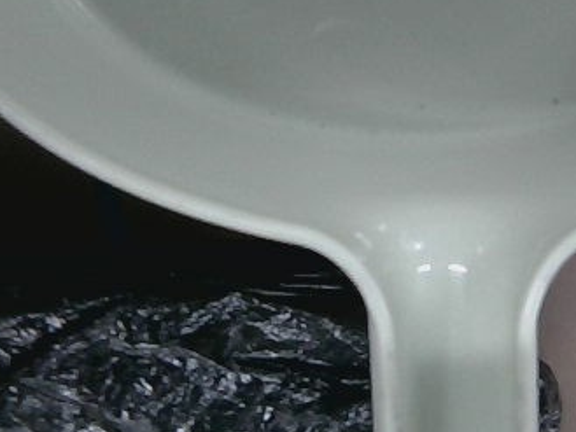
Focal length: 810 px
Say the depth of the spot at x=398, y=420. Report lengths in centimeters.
14.4 cm
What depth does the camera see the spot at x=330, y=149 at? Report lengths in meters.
0.185 m
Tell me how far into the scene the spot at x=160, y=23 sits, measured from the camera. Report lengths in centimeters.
20.0 cm
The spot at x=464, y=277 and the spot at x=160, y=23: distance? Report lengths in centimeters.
9.9 cm
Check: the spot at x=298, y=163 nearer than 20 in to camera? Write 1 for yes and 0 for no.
1
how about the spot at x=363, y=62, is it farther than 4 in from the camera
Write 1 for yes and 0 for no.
1
